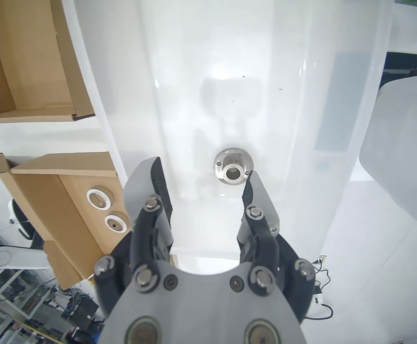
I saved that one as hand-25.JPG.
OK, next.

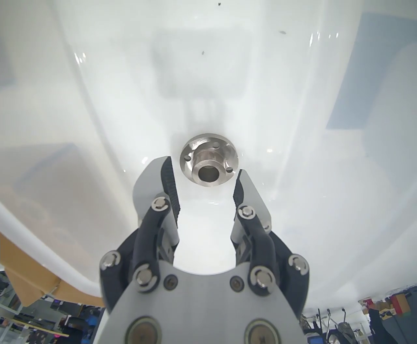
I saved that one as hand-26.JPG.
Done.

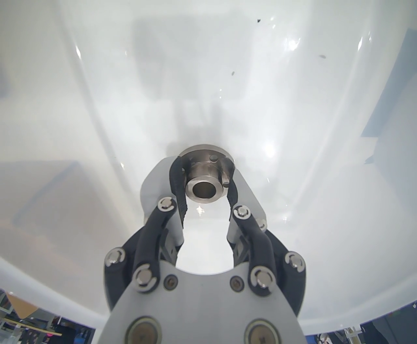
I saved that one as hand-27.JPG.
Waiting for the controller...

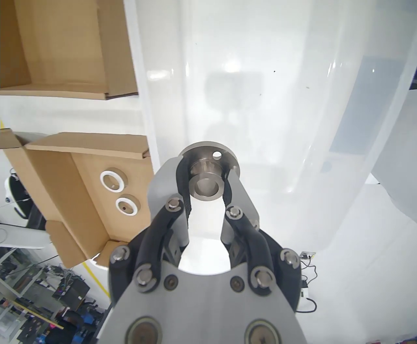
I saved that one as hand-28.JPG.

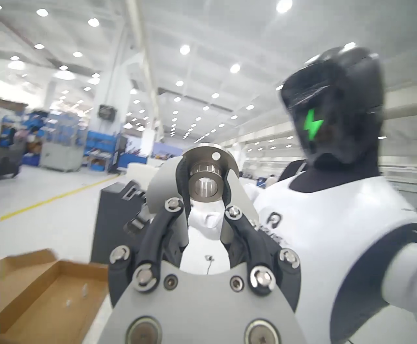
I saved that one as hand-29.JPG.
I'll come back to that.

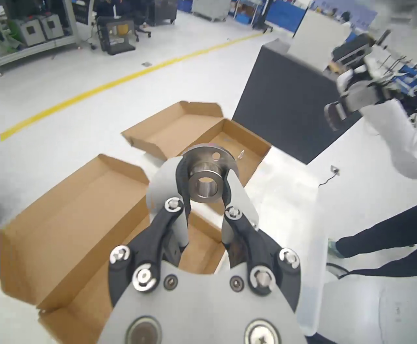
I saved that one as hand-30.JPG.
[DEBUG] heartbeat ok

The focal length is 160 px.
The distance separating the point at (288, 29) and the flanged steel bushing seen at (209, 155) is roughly 7847 mm.
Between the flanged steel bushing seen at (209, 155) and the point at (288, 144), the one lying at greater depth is the point at (288, 144).
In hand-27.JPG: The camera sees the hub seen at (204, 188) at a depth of 124 mm.
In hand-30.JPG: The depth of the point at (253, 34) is 4618 mm.
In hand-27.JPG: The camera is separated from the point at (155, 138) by 121 mm.
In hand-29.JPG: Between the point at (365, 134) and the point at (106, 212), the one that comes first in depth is the point at (365, 134).
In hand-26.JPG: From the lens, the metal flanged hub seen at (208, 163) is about 129 mm away.
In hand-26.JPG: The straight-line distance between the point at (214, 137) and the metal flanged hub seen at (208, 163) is 24 mm.
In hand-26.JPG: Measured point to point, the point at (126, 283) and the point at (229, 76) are 138 mm apart.
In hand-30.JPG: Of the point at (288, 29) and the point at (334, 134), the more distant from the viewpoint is the point at (288, 29).
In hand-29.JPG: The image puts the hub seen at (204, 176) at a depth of 123 mm.
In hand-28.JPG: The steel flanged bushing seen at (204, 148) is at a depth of 120 mm.
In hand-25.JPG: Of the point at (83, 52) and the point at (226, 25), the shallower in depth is the point at (83, 52).
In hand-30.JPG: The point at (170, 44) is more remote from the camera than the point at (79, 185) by 2403 mm.
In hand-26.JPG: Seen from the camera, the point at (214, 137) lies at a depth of 135 mm.
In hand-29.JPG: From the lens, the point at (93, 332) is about 400 mm away.
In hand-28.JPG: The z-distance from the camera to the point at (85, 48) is 196 mm.
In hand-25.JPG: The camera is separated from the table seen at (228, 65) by 171 mm.
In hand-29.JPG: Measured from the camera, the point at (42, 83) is 5348 mm away.
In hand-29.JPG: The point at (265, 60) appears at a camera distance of 4797 mm.
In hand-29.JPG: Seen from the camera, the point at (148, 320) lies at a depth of 50 mm.
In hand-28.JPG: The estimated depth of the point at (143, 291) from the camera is 55 mm.
